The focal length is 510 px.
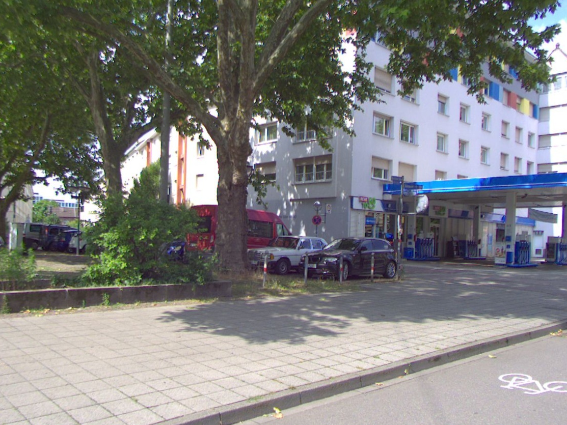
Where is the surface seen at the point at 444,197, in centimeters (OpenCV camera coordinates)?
(1084, -96, 3583)

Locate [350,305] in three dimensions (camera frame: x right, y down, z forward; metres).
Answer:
(1.37, 1.86, 10.55)

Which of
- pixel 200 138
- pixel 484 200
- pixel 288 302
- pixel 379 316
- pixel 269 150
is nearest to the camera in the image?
pixel 379 316

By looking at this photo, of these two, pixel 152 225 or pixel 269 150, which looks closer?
pixel 152 225

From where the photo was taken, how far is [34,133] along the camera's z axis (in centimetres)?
3534

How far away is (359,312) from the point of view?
9.71 m

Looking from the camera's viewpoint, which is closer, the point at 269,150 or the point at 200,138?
the point at 200,138

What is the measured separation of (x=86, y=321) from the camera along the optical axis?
7.24 metres

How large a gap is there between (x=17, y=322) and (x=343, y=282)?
10041 mm

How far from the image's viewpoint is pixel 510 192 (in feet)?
104

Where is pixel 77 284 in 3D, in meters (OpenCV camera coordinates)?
(-4.18, 1.40, 9.83)

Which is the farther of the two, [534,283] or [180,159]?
[180,159]

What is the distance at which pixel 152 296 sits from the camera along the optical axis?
9.41m

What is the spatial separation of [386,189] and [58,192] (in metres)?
23.4

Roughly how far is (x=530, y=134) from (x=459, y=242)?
18.6 meters

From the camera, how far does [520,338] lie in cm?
872

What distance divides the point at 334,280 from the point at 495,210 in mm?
36149

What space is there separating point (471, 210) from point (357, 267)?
29.7m

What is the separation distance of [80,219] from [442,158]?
34.1 metres

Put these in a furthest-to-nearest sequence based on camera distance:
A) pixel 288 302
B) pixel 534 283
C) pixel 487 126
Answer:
pixel 487 126 > pixel 534 283 > pixel 288 302

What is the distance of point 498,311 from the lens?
11.2m

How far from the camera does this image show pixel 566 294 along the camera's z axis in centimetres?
1551

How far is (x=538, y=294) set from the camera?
598 inches
